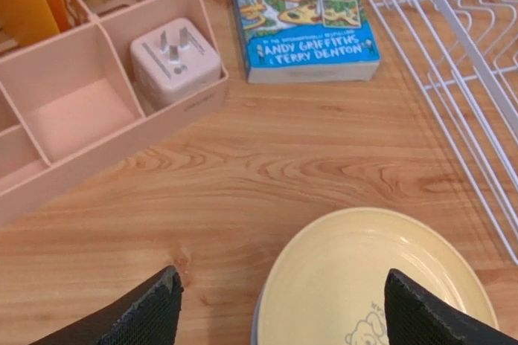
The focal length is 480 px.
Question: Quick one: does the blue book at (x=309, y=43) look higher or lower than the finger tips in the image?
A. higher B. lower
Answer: A

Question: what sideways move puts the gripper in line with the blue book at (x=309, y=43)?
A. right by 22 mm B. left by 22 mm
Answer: A

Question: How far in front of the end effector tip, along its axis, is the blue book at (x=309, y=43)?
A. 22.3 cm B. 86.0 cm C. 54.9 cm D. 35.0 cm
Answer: D

